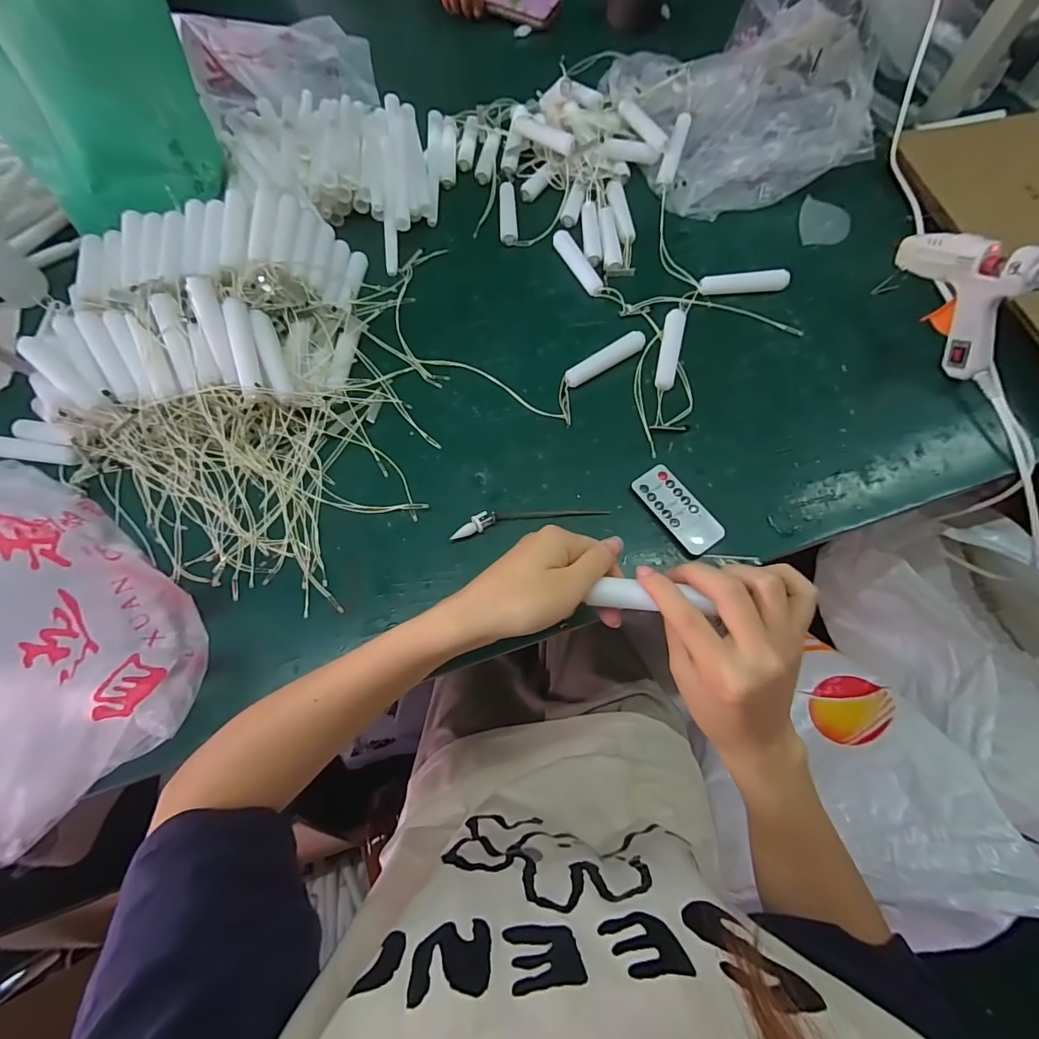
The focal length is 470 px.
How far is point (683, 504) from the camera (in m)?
0.404
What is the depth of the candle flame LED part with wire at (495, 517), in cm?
40.6
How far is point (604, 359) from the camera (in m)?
0.454
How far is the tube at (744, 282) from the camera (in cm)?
49.3
